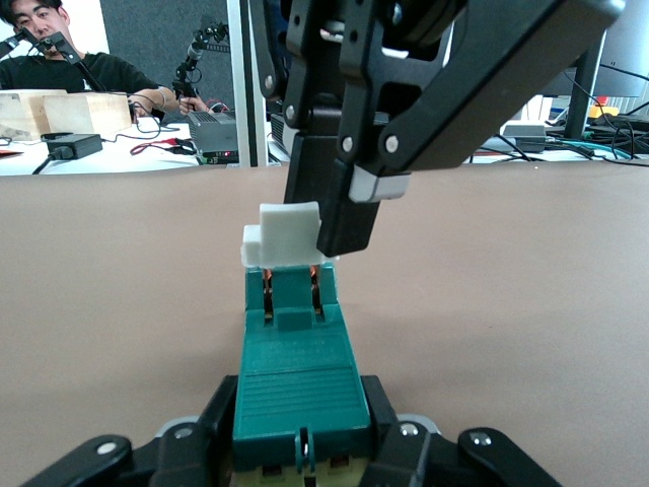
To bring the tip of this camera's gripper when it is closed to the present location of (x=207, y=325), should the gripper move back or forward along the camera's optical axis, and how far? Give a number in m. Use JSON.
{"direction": "forward", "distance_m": 0.049}

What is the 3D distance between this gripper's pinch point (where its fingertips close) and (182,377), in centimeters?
5.6

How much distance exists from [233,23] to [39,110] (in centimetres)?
64.5

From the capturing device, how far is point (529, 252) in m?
0.308

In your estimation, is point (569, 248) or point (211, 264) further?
point (569, 248)

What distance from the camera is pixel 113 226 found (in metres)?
0.350

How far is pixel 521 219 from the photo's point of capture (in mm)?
378

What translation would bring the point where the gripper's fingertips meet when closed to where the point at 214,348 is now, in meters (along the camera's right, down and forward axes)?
(-0.046, -0.012, 0.030)

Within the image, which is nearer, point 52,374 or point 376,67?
point 376,67

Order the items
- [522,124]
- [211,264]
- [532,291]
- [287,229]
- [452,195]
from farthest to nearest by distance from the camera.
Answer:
[522,124]
[452,195]
[211,264]
[532,291]
[287,229]

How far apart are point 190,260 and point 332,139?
0.171 m

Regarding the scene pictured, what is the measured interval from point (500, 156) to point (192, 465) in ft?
2.436

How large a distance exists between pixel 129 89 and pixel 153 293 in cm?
171.2

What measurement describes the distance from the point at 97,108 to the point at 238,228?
76.1cm

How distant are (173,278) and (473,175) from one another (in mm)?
438

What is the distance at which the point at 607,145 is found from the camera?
78.3 centimetres

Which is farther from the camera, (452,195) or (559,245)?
(452,195)

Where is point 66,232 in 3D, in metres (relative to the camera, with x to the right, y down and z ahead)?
(-0.225, -0.013, 0.336)

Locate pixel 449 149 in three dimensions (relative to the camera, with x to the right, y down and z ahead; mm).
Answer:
(36, -29, 117)

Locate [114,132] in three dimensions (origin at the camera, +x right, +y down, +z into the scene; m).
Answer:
(-0.519, -0.280, 0.948)

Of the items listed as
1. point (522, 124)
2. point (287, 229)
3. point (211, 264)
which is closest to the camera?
point (287, 229)

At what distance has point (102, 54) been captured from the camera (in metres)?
1.620

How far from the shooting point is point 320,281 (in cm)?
17.2

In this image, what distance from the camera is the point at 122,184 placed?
491mm

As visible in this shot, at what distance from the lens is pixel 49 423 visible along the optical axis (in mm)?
151

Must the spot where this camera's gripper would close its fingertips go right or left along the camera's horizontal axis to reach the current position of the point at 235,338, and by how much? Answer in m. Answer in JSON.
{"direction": "left", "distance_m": 0.037}

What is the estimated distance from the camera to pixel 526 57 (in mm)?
93
